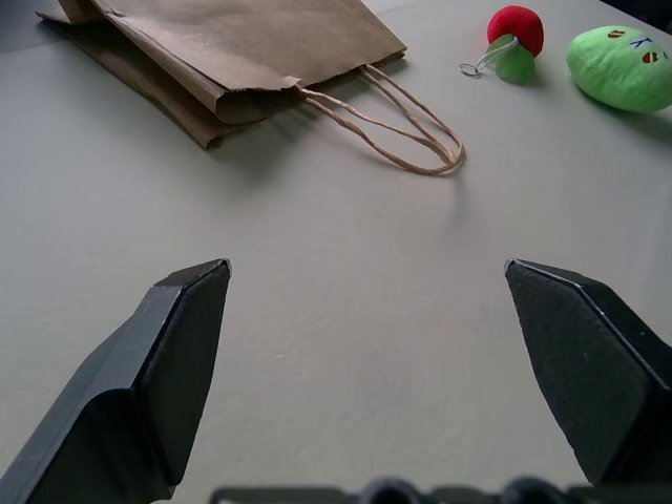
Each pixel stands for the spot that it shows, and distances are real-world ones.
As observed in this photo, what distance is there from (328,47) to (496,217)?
0.165m

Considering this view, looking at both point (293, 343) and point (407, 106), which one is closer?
point (293, 343)

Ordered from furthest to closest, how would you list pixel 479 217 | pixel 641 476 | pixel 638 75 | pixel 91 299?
1. pixel 638 75
2. pixel 479 217
3. pixel 91 299
4. pixel 641 476

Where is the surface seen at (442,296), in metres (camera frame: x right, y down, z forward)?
(0.052, 0.021, 0.198)

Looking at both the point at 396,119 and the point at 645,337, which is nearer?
the point at 645,337

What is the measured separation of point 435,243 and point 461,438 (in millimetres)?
99

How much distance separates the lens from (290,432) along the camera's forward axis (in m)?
0.147

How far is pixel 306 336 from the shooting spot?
171mm

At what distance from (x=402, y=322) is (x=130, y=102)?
0.616 feet

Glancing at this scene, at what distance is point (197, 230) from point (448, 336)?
0.125 metres

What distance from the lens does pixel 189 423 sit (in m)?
0.075

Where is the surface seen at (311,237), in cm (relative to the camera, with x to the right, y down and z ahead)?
(-1.2, -0.8, 20.1)

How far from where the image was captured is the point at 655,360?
0.201ft

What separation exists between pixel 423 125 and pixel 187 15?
0.545 ft

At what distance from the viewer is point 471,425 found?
16.3 cm

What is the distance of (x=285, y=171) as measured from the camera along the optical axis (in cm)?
22.2

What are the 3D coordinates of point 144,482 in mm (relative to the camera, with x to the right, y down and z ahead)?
(-32, 38, 67)

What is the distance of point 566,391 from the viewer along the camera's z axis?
78mm

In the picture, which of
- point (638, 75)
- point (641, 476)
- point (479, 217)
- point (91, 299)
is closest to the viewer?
point (641, 476)

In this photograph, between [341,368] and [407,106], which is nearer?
[341,368]

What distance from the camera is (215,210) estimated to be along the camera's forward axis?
0.645ft

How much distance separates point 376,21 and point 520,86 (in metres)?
0.138

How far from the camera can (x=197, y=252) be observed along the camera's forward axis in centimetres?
18.1
